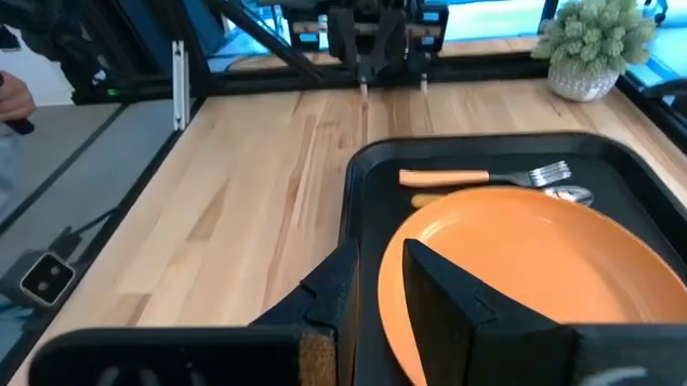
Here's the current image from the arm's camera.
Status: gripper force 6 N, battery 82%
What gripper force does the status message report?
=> The reported gripper force is 6 N.
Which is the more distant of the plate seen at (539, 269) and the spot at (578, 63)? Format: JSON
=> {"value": "spot at (578, 63)"}
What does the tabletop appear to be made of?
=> Light-coloured wood
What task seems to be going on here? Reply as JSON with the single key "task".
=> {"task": "handling tableware on a tray"}
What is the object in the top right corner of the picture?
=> It is a small green plant in a pale, round pot.
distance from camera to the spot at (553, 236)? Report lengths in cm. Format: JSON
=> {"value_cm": 36.2}
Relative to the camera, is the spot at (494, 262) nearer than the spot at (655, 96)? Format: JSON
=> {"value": true}
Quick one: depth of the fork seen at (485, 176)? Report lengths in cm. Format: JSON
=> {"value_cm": 43.4}
